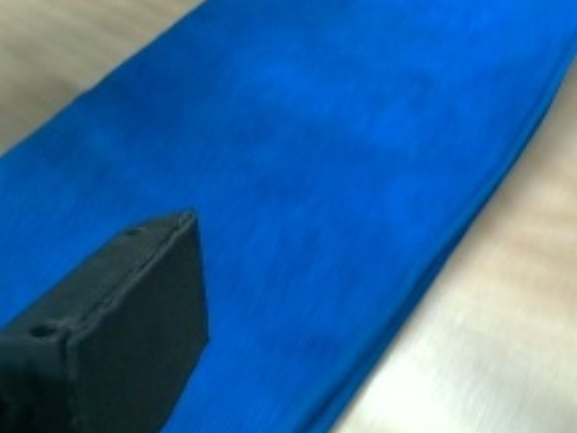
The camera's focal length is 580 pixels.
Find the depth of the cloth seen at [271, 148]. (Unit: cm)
19.9 cm
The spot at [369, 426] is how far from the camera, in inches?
5.8 in
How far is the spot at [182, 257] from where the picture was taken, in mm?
90 mm
